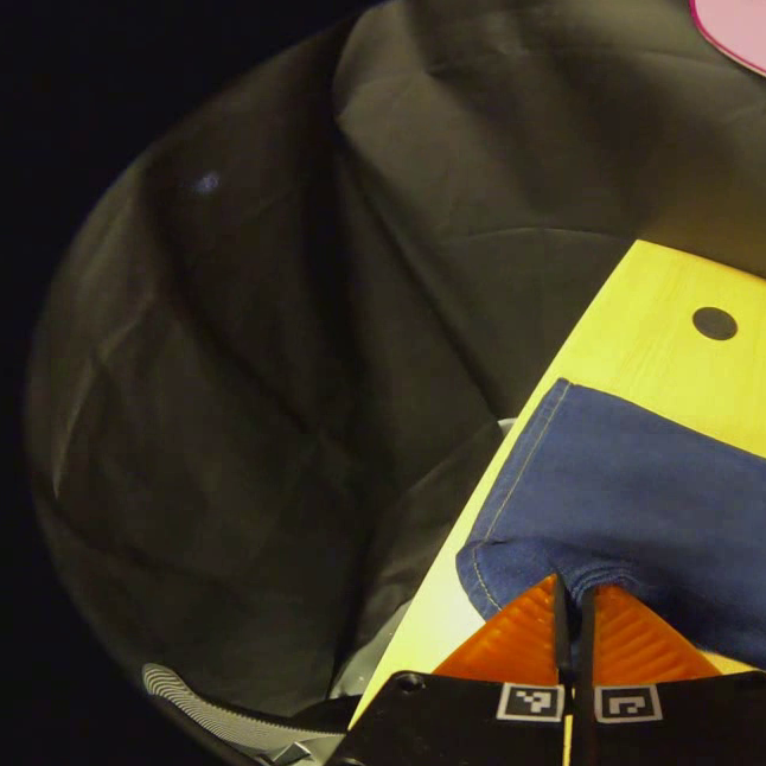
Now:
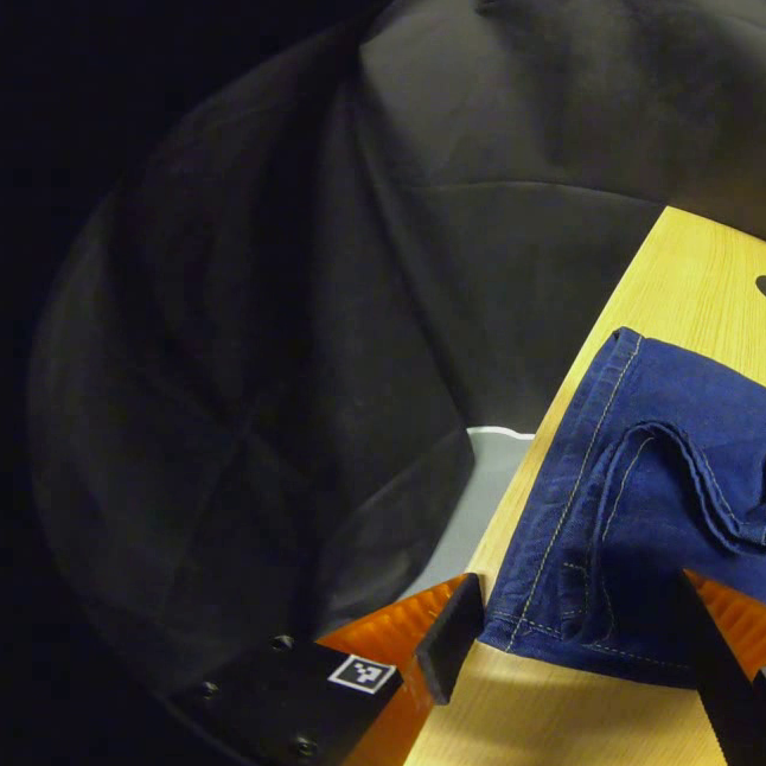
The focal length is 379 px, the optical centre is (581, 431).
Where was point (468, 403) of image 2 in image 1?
[499, 401]
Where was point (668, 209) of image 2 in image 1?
[637, 242]
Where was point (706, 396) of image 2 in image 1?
[611, 424]
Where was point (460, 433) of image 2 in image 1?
[493, 424]
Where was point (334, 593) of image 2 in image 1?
[386, 564]
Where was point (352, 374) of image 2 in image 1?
[400, 385]
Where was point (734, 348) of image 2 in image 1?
[651, 381]
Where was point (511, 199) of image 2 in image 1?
[508, 244]
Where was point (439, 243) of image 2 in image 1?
[457, 280]
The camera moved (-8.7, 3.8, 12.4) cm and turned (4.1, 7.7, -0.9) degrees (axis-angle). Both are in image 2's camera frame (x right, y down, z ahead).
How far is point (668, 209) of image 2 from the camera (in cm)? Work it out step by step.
Match in image 1: (637, 242)
Lens distortion: too large to triangulate
Depth ~ 35.9 cm
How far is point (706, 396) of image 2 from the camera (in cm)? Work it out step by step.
Match in image 1: (611, 424)
Lens distortion: small
With the camera's turn undone = (611, 424) rotated by (-4.1, -7.7, 0.9) degrees = (560, 451)
Shift in x = 560 - 706 = -146 px
Pixels from centre = 560 - 581 = -21 px
Depth = (focal length * move right - pixels from centre * move ahead) / shift = (379 * (-8.7) - (-21) * 12.4) / (-146) = (-3297.3 - (-260.4)) / (-146) = -3036.9 / (-146) = 20.8 cm
